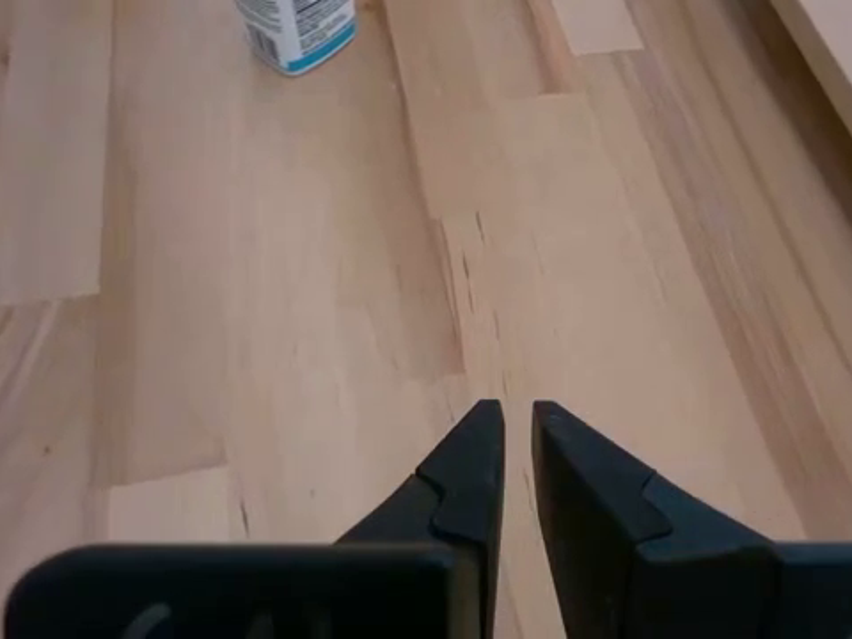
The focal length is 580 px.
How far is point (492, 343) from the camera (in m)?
0.236
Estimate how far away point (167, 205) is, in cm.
25.0
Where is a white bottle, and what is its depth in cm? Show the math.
Position in the image: (300, 29)
Edges: (249, 37), (354, 37)
Apparent span = 354 − 249 = 105 px
Real span ≈ 5.1 cm
Depth = focal length × real span / apparent span = 580 × 5.1 / 105 = 28.2 cm
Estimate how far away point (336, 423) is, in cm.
21.7
